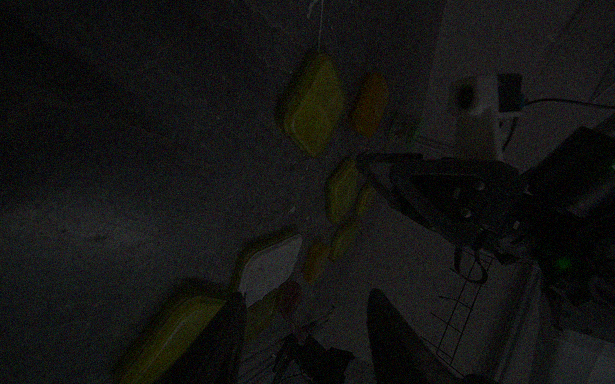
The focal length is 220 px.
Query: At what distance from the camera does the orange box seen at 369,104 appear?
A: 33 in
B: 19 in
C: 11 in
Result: C
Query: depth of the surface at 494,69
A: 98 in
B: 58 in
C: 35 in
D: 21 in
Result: D
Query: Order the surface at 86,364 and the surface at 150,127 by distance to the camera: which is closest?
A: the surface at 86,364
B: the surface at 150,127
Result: B
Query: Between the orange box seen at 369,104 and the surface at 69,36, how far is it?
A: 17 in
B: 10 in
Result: B
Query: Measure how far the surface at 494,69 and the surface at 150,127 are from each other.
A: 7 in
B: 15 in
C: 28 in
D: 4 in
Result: C
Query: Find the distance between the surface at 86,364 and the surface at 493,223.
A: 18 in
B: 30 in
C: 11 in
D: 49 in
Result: C
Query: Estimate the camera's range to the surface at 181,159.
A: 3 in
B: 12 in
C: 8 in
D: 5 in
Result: D
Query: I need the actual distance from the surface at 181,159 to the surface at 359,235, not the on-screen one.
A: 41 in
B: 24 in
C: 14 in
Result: B
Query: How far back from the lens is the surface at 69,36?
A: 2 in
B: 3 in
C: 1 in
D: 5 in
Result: B
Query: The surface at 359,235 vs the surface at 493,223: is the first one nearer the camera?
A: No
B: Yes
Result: A
